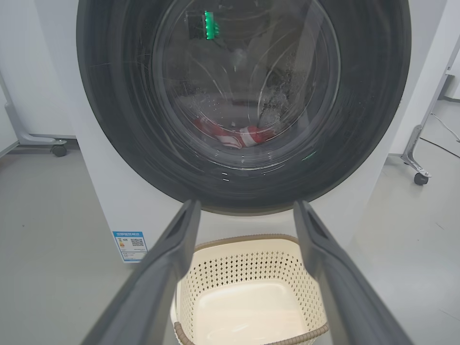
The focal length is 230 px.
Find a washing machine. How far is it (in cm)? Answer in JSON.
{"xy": [235, 94], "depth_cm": 44.0}
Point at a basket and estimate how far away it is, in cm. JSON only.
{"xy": [247, 302], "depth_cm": 52.9}
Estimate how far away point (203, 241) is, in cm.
52.6
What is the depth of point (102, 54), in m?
0.290
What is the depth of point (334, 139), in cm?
38.9
